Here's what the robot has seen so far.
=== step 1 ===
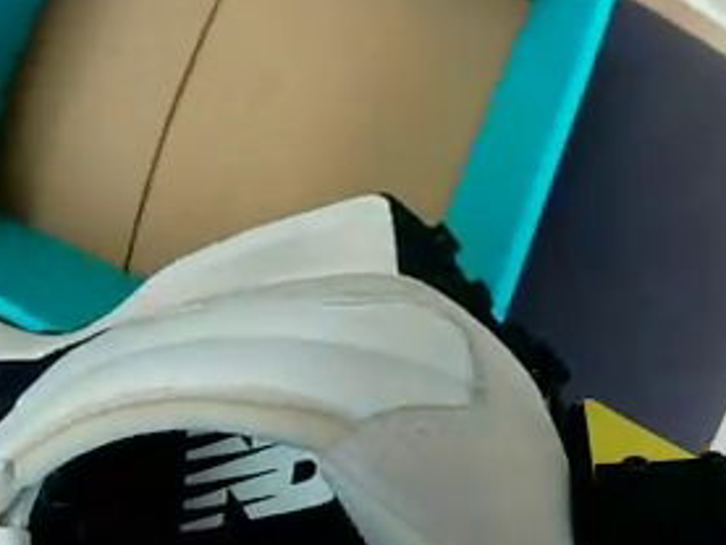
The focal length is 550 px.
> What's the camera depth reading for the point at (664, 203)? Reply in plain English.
The camera is separated from the point at (664, 203) by 0.392 meters.
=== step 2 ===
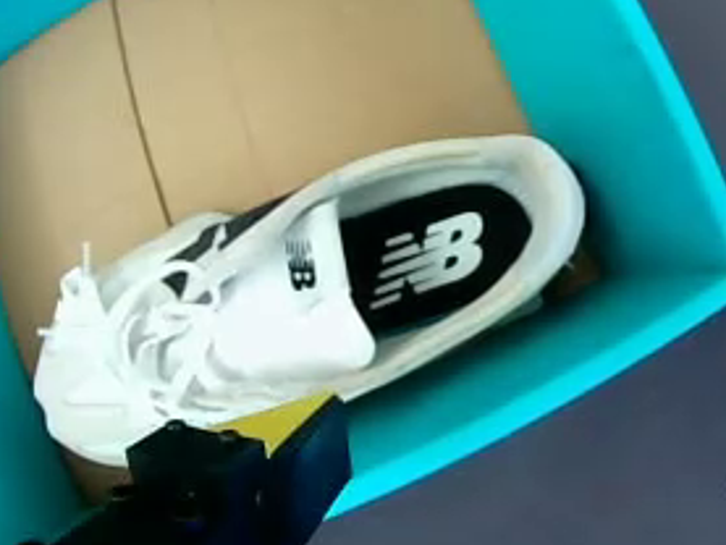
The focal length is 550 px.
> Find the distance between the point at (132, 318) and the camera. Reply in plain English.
The point at (132, 318) has a depth from the camera of 0.219 meters.
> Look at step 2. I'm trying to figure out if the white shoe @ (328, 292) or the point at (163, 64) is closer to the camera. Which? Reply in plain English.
Of the white shoe @ (328, 292) and the point at (163, 64), the one in front from the camera's view is the white shoe @ (328, 292).
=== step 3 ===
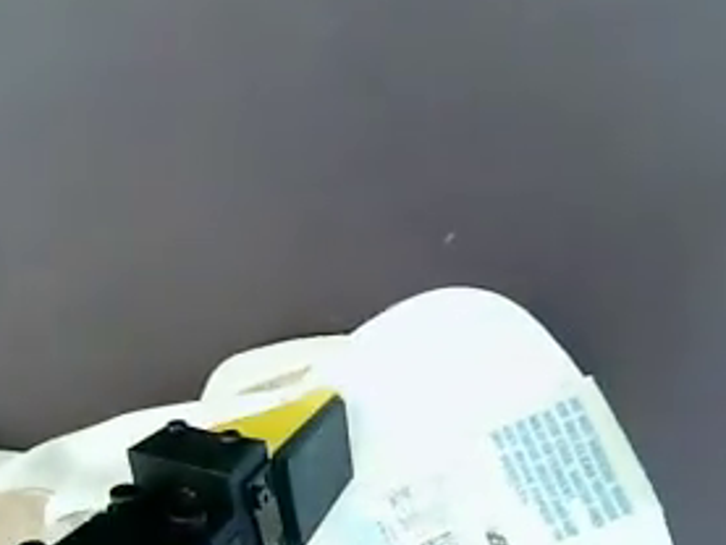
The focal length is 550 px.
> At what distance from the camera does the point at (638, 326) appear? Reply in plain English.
The z-distance from the camera to the point at (638, 326) is 0.187 meters.
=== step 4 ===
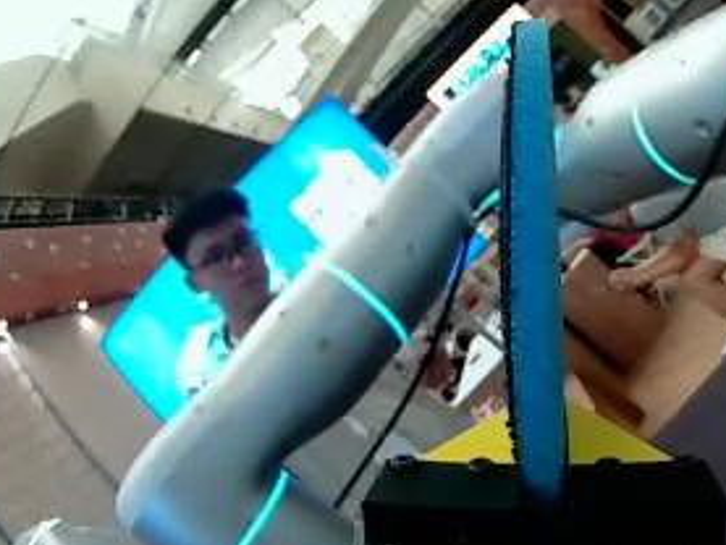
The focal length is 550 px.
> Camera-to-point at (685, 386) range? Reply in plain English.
Measured from the camera, the point at (685, 386) is 2.268 meters away.
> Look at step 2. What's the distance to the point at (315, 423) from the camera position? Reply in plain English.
The point at (315, 423) is at a depth of 0.104 meters.
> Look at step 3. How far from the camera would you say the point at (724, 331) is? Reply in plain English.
The camera sees the point at (724, 331) at a depth of 0.183 meters.
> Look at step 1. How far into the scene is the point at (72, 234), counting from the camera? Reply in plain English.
The range from the camera to the point at (72, 234) is 0.370 meters.
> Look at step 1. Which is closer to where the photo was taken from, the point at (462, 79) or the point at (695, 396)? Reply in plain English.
Checking the point at (462, 79) against the point at (695, 396), the one with less depth is the point at (462, 79).
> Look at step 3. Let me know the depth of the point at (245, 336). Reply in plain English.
Along the camera's viewing axis, the point at (245, 336) is 0.197 meters out.
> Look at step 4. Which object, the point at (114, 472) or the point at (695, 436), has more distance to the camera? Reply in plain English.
Of the pair the point at (114, 472) and the point at (695, 436), the one farther out is the point at (114, 472).
